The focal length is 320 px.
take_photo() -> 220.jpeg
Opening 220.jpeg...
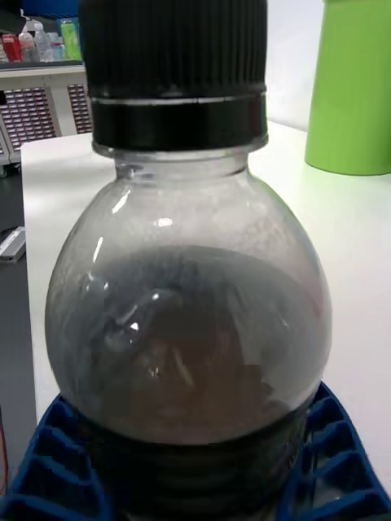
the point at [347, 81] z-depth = 43 cm
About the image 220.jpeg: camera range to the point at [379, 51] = 40 cm
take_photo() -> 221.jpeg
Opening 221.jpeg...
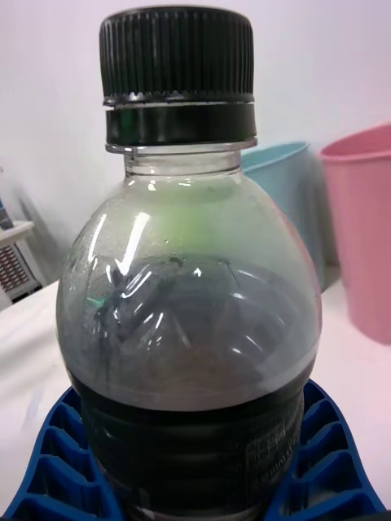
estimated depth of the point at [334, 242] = 55 cm
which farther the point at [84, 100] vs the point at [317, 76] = the point at [84, 100]
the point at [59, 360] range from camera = 56 cm
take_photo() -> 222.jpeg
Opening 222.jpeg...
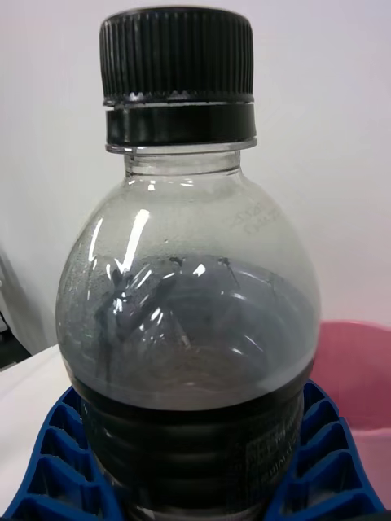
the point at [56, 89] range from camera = 71 cm
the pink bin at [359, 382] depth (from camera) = 36 cm
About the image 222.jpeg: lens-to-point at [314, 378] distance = 39 cm
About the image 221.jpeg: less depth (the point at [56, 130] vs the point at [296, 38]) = the point at [296, 38]
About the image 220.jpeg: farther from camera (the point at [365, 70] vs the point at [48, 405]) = the point at [365, 70]
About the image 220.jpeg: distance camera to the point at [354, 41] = 40 cm
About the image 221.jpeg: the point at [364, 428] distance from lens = 29 cm
